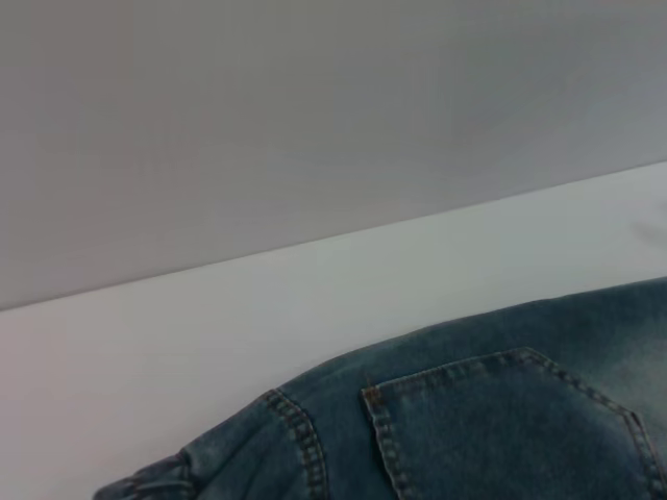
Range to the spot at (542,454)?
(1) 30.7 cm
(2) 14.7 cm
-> (1) 30.7 cm
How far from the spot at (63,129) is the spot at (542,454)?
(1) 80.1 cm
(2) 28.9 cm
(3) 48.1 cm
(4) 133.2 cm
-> (2) 28.9 cm
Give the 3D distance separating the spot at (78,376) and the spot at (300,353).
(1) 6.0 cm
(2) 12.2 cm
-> (2) 12.2 cm
